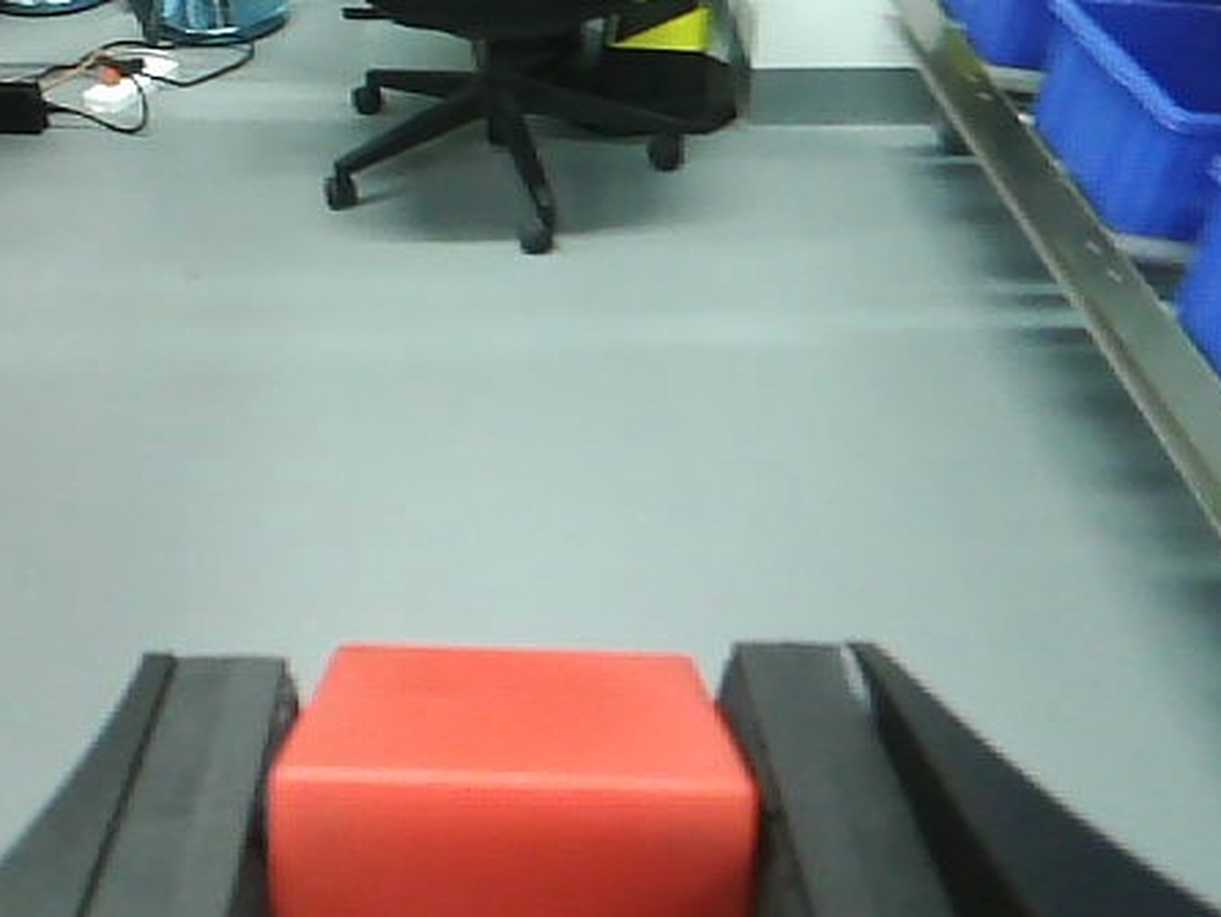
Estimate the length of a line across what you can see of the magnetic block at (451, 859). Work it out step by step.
Physical size ≈ 3.3 cm
Edges: (272, 859), (751, 859)
Size in the image = 751 − 272 = 479 px
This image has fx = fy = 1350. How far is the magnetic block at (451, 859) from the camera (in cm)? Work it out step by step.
Depth = focal length × physical size / size in the image = 1350 × 3.3 / 479 = 9.3 cm
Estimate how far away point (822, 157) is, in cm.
237.1
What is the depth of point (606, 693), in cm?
10.6
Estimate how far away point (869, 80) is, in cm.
243.7
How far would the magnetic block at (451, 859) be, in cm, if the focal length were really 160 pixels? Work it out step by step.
Depth = focal length × physical size / size in the image = 160 × 3.3 / 479 = 1.1 cm
